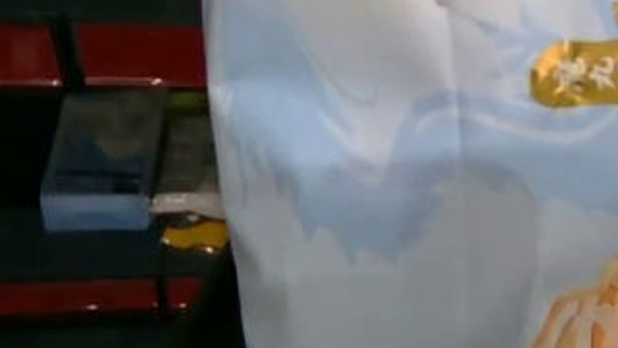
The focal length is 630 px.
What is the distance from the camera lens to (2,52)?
43.5cm

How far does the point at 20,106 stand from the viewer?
2.862 ft

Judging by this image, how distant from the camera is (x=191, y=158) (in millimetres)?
833

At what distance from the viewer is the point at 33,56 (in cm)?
43.7

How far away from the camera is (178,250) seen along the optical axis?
2.590 feet

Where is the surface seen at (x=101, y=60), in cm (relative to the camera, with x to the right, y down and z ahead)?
(-13.2, -7.4, 43.7)

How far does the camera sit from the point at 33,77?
44.4 cm

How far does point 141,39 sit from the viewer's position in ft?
1.411

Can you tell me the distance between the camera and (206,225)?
79.7cm

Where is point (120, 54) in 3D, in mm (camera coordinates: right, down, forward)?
(-120, -78, 435)

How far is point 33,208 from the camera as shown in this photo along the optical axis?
812 millimetres

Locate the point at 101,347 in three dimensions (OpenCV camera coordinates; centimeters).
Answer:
(-34.2, 29.2, 111.7)

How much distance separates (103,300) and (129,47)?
0.452 metres
